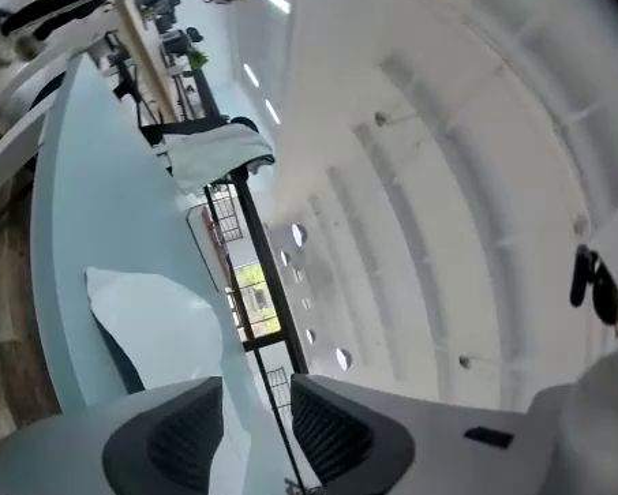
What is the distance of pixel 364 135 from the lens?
4.01 metres

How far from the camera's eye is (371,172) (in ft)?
13.99

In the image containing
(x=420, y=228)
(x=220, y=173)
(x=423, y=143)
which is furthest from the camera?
(x=420, y=228)

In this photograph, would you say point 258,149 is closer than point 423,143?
Yes

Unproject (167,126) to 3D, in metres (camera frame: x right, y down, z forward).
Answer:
(-0.687, -0.666, 0.844)

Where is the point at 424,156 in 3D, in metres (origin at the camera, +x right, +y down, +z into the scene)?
(1.799, -1.412, 3.021)

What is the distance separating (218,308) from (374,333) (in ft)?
18.24

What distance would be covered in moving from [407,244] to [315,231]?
11.466 ft

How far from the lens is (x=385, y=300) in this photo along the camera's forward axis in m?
4.92

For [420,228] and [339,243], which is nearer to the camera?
[420,228]

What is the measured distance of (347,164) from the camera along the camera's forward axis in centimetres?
492.7

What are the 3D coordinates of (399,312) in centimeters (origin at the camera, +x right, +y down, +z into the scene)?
(210.2, 142.9, 453.0)

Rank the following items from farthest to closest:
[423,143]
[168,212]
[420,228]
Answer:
[420,228], [423,143], [168,212]

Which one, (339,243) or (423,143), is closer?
(423,143)

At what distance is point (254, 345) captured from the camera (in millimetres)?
1001

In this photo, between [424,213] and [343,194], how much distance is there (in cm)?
228.9

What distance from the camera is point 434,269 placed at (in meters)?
3.47

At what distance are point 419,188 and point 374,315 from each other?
10.782 ft

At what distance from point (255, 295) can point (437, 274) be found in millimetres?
6037

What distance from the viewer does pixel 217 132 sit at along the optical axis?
2.902 feet

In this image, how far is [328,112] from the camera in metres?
3.75

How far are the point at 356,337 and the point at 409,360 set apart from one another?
6.424 ft

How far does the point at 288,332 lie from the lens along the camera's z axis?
40.79 inches
